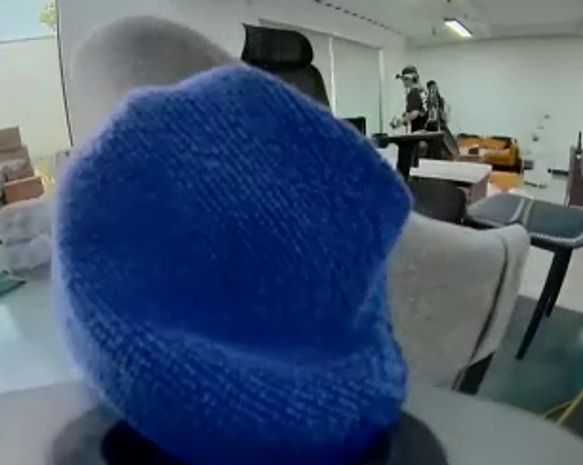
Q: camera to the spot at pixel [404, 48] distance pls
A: roughly 5.49 metres
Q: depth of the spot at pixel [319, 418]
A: roughly 0.06 metres
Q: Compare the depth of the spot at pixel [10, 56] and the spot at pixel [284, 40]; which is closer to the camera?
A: the spot at pixel [284, 40]
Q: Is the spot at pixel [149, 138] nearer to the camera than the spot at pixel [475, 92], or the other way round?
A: the spot at pixel [149, 138]
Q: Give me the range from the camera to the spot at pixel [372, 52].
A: roughly 5.00 metres
